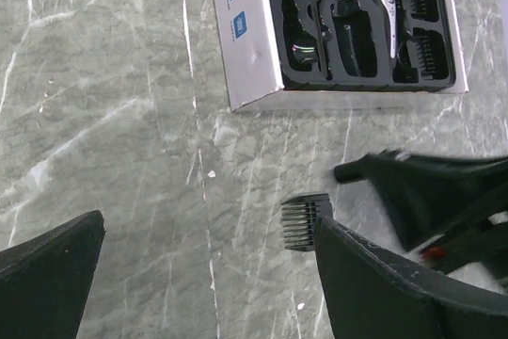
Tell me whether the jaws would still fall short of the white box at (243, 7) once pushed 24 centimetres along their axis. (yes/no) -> no
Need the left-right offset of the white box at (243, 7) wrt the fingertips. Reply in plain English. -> 1.9 centimetres to the right to line up with the white box at (243, 7).
